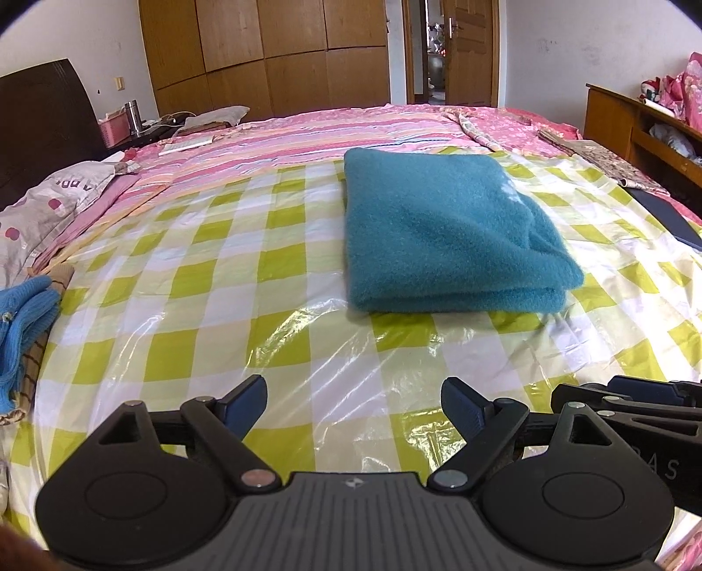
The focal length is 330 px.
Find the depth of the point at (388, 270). 26.8 cm
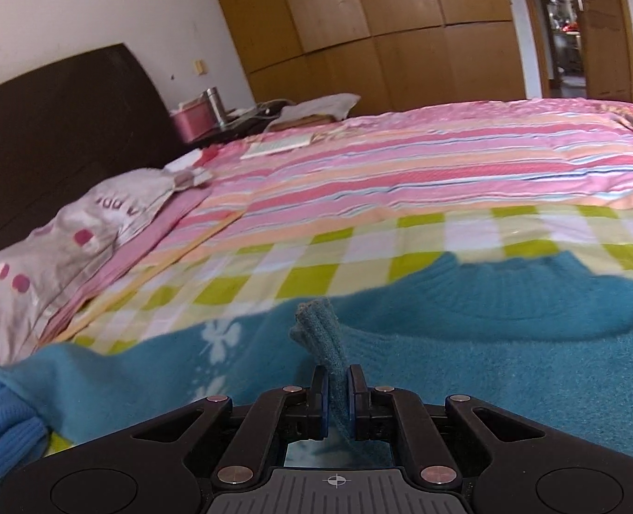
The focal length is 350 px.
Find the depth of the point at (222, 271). 43.6 cm
